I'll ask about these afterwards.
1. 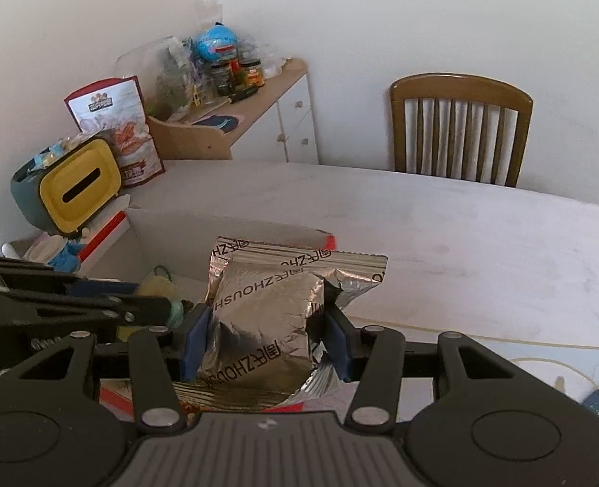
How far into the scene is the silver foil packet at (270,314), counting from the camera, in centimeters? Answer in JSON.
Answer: {"answer_cm": 11.7}
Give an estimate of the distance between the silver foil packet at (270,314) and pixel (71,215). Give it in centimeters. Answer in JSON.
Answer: {"answer_cm": 60.3}
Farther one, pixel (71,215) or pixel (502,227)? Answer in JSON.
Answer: {"answer": "pixel (71,215)"}
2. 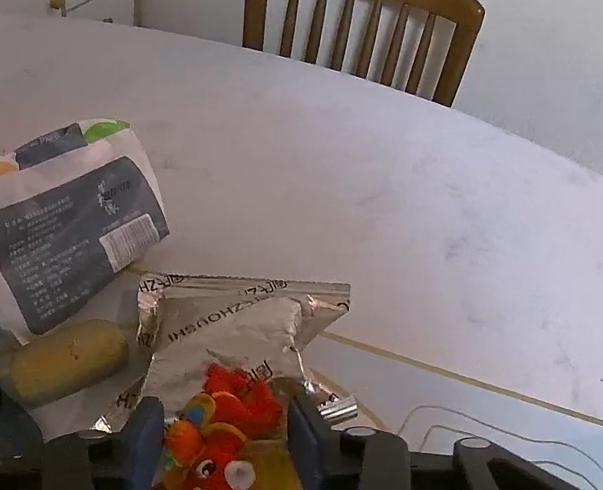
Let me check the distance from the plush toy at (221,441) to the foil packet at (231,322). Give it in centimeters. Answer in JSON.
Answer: {"answer_cm": 7.9}
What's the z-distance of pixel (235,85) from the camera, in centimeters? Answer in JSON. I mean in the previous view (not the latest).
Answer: {"answer_cm": 101.3}
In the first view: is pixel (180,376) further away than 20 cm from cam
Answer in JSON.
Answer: {"answer": false}
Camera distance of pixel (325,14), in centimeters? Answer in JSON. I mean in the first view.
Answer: {"answer_cm": 100.2}
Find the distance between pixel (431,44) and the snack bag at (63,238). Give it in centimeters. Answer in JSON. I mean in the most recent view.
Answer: {"answer_cm": 92.2}
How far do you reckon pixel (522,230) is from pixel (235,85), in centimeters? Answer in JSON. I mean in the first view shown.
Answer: {"answer_cm": 89.3}
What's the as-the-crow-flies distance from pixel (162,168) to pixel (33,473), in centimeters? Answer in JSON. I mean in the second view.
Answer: {"answer_cm": 27.6}
